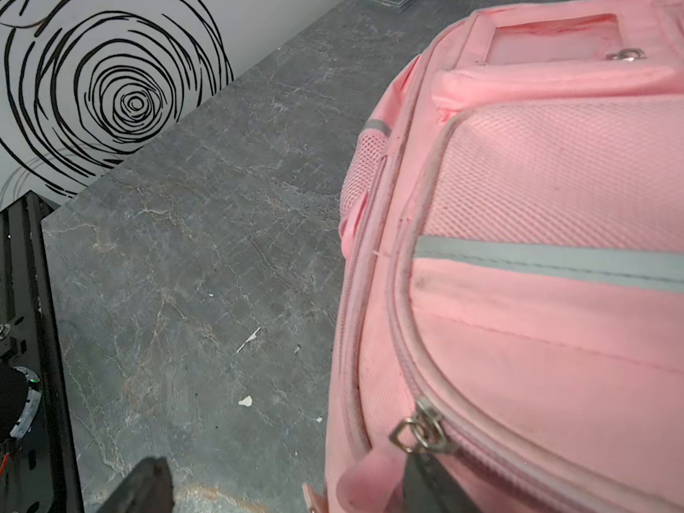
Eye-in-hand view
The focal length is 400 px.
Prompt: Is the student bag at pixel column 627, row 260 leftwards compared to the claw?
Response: No

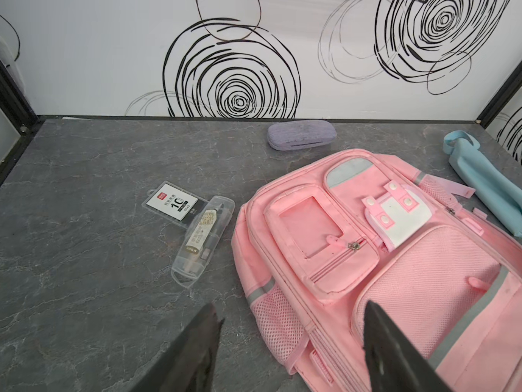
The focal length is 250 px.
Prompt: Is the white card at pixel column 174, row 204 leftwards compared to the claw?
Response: Yes

